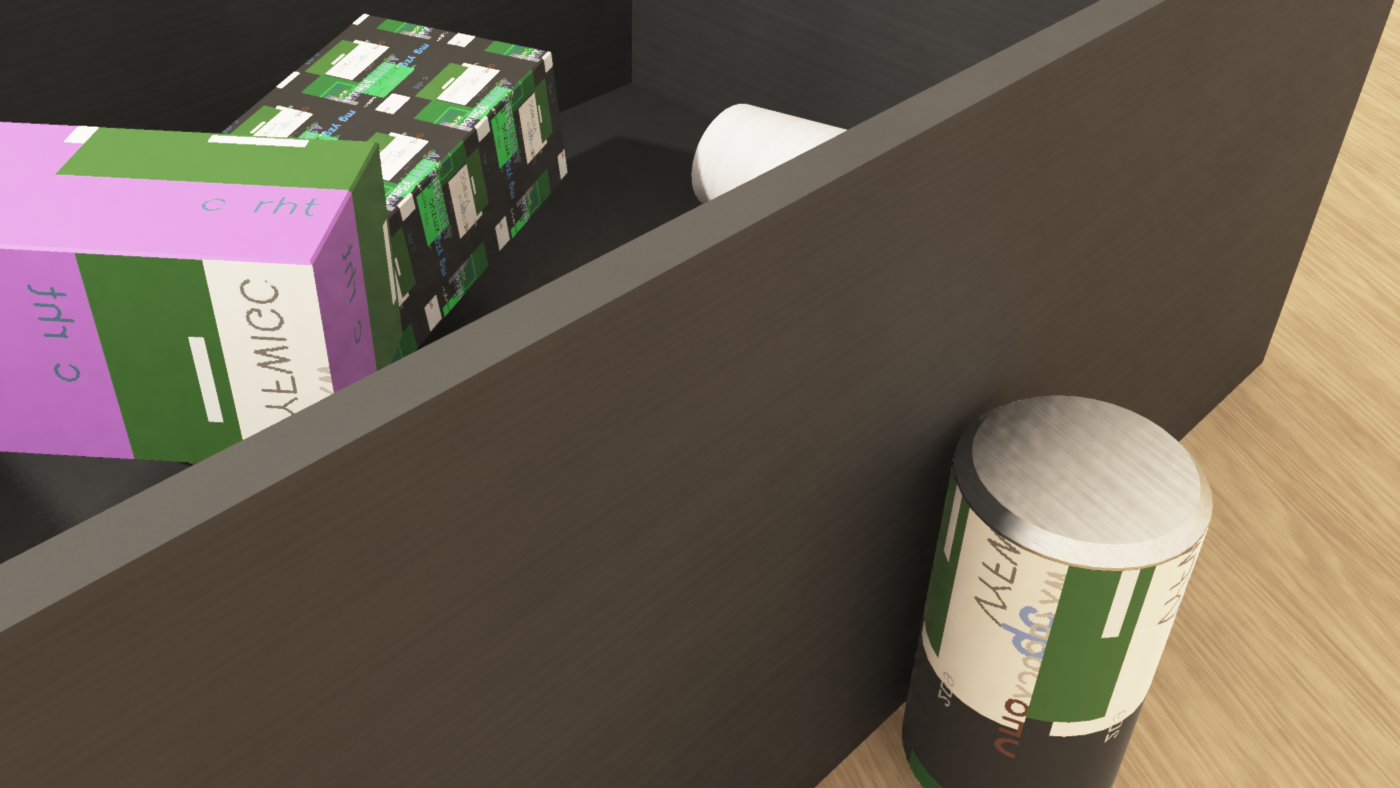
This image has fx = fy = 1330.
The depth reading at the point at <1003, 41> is 23.4 inches.
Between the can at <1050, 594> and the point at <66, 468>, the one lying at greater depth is the point at <66, 468>.
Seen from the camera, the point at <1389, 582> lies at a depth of 19.0 inches.
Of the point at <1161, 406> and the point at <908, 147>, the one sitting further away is the point at <1161, 406>.
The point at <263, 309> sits 13.5 inches from the camera.
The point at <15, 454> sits 20.2 inches from the camera.
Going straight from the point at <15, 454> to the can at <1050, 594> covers 15.7 inches.
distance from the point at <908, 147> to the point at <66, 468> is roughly 14.9 inches
